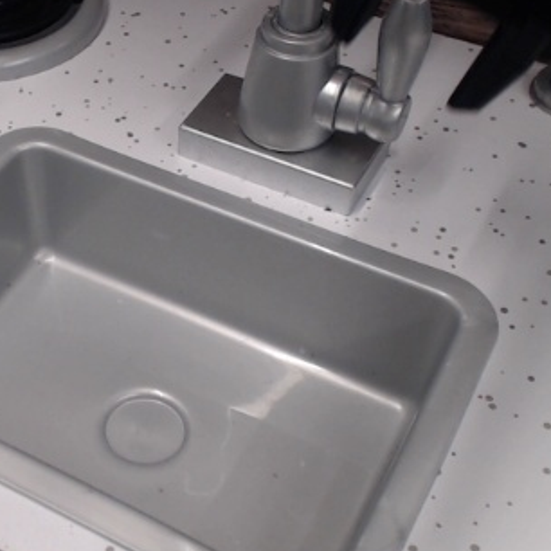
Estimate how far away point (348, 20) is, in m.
0.42
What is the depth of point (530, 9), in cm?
38.9
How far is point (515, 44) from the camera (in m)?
0.39
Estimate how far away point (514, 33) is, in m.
0.39
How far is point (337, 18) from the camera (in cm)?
42.7
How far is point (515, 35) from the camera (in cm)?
38.6
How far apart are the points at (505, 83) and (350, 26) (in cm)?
6.4
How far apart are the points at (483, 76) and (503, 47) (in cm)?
1.6
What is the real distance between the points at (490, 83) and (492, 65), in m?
0.008
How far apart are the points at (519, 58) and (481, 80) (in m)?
0.02
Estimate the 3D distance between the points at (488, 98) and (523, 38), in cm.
3.2
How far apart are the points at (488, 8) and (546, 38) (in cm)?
2.6
